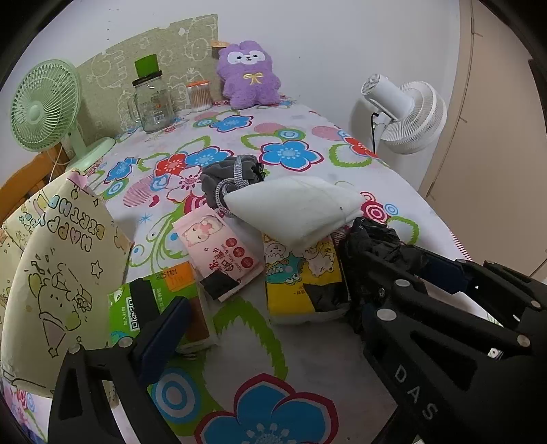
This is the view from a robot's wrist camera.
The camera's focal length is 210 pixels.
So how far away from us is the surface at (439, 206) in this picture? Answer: 93.9 centimetres
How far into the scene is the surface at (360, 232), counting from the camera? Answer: 13.8 centimetres
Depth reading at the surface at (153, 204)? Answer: 21.0 centimetres
